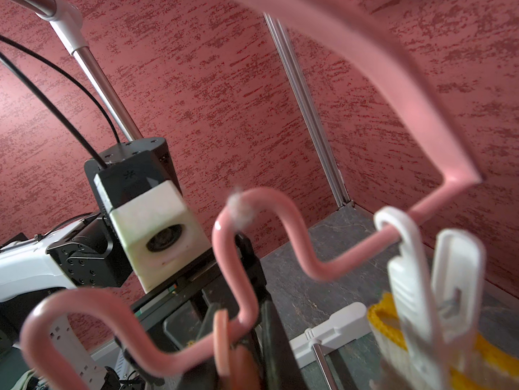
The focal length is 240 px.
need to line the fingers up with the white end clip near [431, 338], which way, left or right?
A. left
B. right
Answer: B
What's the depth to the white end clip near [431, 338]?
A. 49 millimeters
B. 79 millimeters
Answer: B
